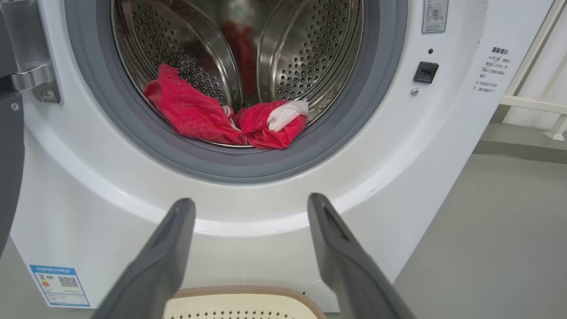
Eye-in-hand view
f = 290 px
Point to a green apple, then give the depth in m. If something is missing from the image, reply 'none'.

none

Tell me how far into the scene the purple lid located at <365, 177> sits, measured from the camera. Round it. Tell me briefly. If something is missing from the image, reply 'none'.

none

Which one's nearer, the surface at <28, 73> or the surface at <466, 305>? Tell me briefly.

The surface at <28, 73> is closest.

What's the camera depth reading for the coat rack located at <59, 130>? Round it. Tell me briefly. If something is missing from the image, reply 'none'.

none

